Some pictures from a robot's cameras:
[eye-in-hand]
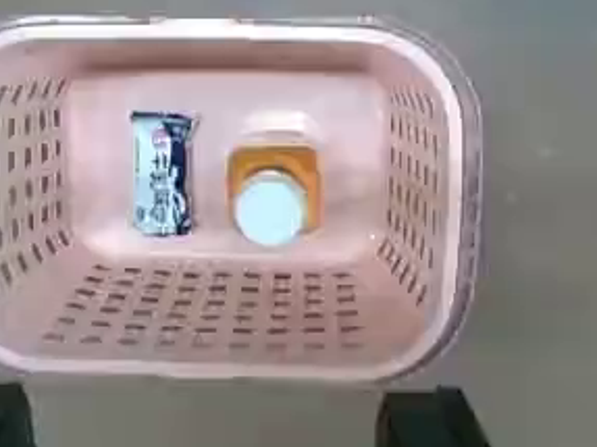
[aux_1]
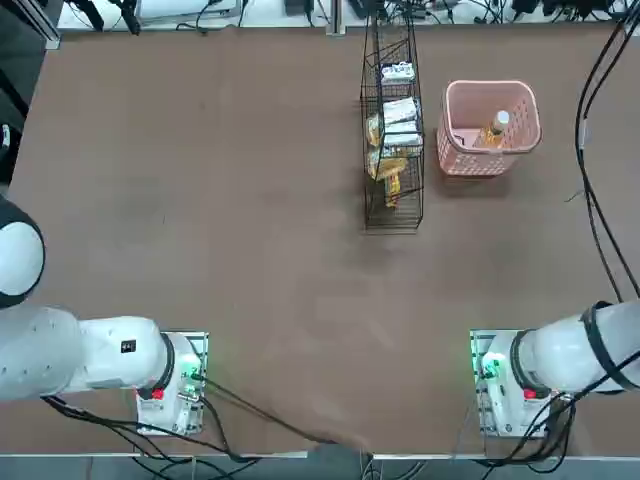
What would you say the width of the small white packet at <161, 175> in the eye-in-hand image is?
About 1.5 inches, judging by the image.
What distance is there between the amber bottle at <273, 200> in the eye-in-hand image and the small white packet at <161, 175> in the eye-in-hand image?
Roughly 6.5 inches.
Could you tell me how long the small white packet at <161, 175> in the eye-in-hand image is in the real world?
3.5 inches end to end.
